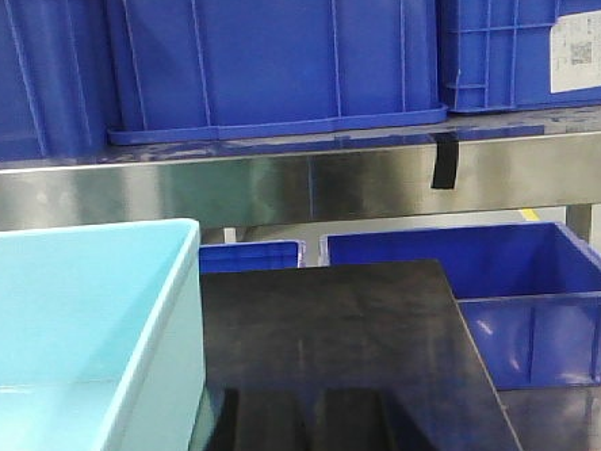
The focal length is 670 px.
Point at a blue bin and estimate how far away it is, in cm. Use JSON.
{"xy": [298, 41], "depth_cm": 68.3}
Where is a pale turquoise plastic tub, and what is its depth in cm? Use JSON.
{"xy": [39, 352], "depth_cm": 41.5}
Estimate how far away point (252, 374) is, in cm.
42.7
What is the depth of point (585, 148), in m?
0.529
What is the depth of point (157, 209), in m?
0.553
